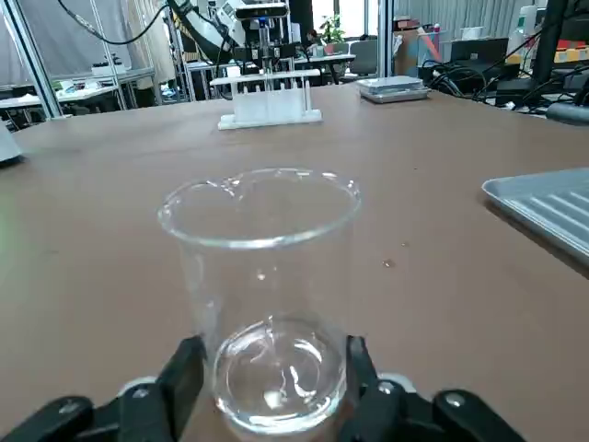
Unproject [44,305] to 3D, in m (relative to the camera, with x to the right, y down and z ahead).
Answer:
(-0.181, 0.060, 0.254)

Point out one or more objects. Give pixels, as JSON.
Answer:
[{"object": "beaker", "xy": [263, 276]}]

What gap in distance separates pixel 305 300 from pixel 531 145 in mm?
453

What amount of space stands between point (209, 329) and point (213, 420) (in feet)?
0.153

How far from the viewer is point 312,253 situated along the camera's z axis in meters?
0.172

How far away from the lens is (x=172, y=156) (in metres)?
0.606

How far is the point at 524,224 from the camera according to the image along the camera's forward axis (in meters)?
0.292

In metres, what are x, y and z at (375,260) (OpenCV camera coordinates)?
(0.060, 0.028, 0.268)

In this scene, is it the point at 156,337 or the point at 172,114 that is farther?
the point at 172,114

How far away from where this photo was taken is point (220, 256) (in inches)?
6.76

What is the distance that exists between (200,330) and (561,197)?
0.333 meters

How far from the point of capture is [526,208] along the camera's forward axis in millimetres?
313

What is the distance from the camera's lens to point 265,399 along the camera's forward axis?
16.6cm

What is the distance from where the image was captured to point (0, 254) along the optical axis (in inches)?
13.09

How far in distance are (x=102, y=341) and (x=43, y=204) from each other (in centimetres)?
31.8

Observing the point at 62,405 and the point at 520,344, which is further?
the point at 520,344

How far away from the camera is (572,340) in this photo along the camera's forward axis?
18.5 cm

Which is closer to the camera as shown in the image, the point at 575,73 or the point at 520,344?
the point at 520,344
